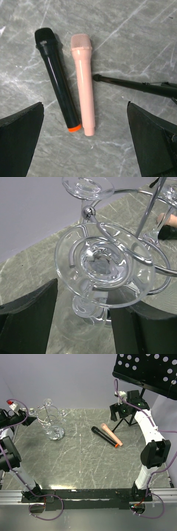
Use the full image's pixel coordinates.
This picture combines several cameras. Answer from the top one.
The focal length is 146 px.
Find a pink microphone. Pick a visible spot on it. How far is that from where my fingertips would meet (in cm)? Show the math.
Where the fingertips would meet: pixel (84, 105), depth ≈ 14.9 cm
Pink microphone: pixel (84, 85), depth ≈ 32.3 cm
Ahead = object depth - fingertip depth = 32.3 - 14.9 = 17.4 cm
Right of the fingertips ≈ -0.8 cm
Down from the fingertips ≈ -2.4 cm
Distance = √(ahead² + right² + down²) = √(17.4² + (-0.8)² + (-2.4)²) = 17.6 cm
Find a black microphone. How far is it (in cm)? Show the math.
Position in the image: (58, 81)
Edge pixels: (40, 28), (79, 128)
Apparent size = √((79 - 40)² + (128 - 28)²) = 107 px
True size ≈ 24.0 cm
Depth = focal length × true size / apparent size = 146 × 24.0 / 107 = 32.7 cm
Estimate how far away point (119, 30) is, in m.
0.342
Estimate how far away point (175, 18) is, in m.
0.335
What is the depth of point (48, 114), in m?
0.369
